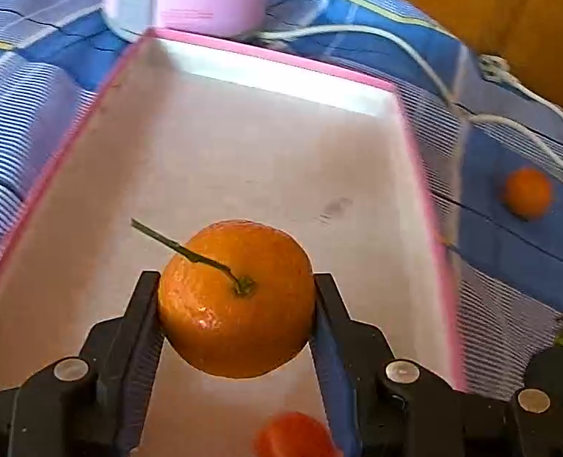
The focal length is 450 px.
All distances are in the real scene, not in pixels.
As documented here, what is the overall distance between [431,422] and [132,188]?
19.2cm

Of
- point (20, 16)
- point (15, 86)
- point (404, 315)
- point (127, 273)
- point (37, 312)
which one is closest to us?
point (37, 312)

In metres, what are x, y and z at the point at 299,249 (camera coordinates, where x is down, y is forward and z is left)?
(0.005, 0.111, -0.004)

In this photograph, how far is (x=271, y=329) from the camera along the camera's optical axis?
0.10m

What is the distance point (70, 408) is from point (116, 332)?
2.4cm

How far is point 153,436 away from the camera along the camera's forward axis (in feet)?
0.49

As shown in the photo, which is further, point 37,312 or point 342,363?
point 37,312

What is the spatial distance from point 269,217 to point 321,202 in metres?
0.03

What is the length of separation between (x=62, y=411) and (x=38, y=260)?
0.12 meters

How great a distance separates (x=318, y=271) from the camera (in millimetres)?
221

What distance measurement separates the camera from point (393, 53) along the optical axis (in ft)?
1.34

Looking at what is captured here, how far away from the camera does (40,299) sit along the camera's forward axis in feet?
0.54

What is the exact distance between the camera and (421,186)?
0.788 feet

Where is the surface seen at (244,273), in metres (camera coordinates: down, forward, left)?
(0.010, 0.099, 0.008)

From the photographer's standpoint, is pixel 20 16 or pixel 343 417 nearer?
pixel 343 417

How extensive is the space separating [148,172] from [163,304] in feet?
0.48

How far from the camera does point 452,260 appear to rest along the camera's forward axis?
25.4 centimetres

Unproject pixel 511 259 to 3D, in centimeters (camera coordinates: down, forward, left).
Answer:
(2.5, 27.4, -15.4)

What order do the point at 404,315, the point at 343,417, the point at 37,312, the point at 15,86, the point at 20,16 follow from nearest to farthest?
the point at 343,417
the point at 37,312
the point at 404,315
the point at 15,86
the point at 20,16

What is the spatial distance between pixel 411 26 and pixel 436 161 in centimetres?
21.3

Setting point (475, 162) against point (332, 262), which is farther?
point (475, 162)

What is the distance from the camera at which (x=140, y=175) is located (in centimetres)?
22.9

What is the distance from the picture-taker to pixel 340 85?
302 millimetres
